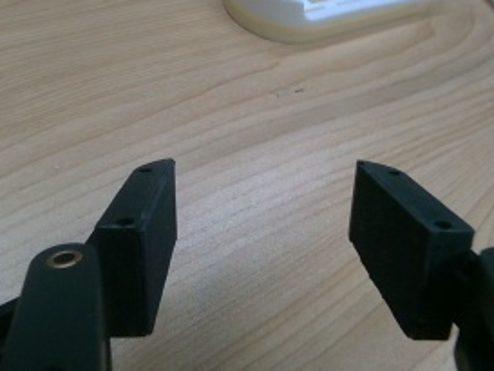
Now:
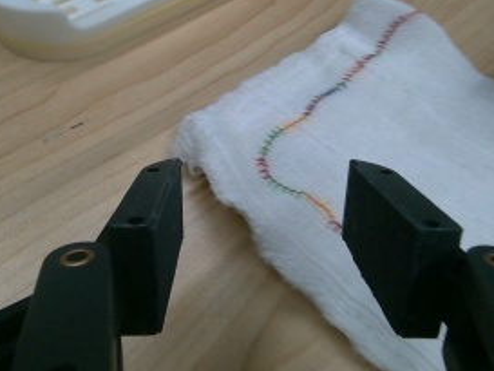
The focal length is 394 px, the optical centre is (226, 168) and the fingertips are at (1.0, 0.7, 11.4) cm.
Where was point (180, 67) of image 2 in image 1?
[368, 67]
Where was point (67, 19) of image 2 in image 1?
[303, 9]
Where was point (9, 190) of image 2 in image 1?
[257, 125]
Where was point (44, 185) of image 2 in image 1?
[282, 126]
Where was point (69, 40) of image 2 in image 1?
[295, 26]
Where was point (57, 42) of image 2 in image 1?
[286, 25]
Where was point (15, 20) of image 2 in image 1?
[267, 1]
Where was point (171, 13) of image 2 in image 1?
[358, 25]
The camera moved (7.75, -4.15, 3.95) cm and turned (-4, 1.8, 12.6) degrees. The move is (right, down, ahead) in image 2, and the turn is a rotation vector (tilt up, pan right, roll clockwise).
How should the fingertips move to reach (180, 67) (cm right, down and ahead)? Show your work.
Match in image 1: (368, 67)
Lens distortion: small
Without the rotation = (368, 67) rotated by (4, -1.8, -12.6) degrees = (329, 11)
Disparity in x = 329 - 180 = 149 px
Pixels from centre = 329 - 226 = 103 px
Depth = (focal length × move right - pixels from centre × move ahead) / disparity = (394 × 7.75 - 103 × 3.95) / 149 = (3053.5 - 406.85) / 149 = 2646.65 / 149 = 17.8 cm
Right of the camera = (x - centre x) × depth / focal length = (180 - 226) × 17.8 / 394 = -2.1 cm
Down from the camera = (y - centre y) × depth / focal length = (67 - 168) × 17.8 / 394 = -4.6 cm
Offset = (right, down, depth) - fingertips = (-2.1, -4.6, 17.8) - (1.0, 0.7, 11.4) = (-3.1, -5.3, 6.4) cm
Is that point where the fingertips would close? no
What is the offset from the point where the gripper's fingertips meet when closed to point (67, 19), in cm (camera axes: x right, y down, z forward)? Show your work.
Match in image 1: (303, 9)
Lens distortion: small
Without the rotation = (303, 9) rotated by (4, -1.8, -12.6) degrees = (252, -35)
Disparity in x = 252 - 67 = 185 px
Pixels from centre = 252 - 226 = 26 px
Depth = (focal length × move right - pixels from centre × move ahead) / disparity = (394 × 7.75 - 26 × 3.95) / 185 = (3053.5 - 102.7) / 185 = 2950.8 / 185 = 16.0 cm
Right of the camera = (x - centre x) × depth / focal length = (67 - 226) × 16.0 / 394 = -6.5 cm
Down from the camera = (y - centre y) × depth / focal length = (19 - 168) × 16.0 / 394 = -6.1 cm
Offset = (right, down, depth) - fingertips = (-6.5, -6.1, 16.0) - (1.0, 0.7, 11.4) = (-7.5, -6.8, 4.6) cm
Is that point where the fingertips would close? no
